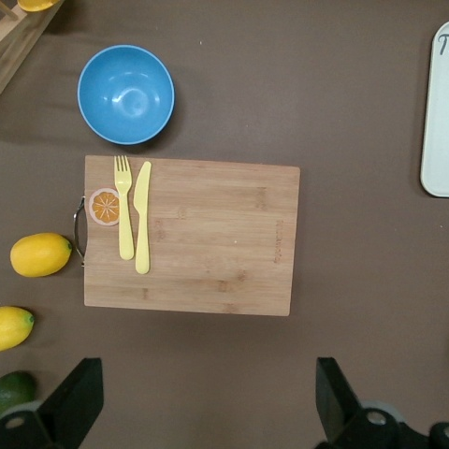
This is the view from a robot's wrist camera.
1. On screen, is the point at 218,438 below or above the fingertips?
below
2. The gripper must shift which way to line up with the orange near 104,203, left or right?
left
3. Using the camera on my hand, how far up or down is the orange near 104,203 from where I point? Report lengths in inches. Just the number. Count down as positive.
-2.6
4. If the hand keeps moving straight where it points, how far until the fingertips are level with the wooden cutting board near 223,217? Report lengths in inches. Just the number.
16.0
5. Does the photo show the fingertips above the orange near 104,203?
no
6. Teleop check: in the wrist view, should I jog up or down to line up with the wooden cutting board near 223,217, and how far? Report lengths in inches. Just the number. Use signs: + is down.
-1.7
